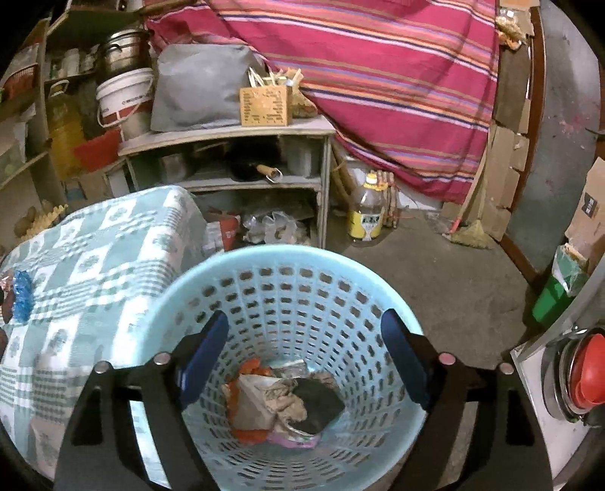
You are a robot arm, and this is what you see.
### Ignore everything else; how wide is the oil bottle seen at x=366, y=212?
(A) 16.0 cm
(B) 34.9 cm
A

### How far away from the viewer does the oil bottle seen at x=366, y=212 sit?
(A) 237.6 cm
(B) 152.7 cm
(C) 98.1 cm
C

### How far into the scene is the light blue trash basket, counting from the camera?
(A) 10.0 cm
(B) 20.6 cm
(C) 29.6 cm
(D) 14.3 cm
C

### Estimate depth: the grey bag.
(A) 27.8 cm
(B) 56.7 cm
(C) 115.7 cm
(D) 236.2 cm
B

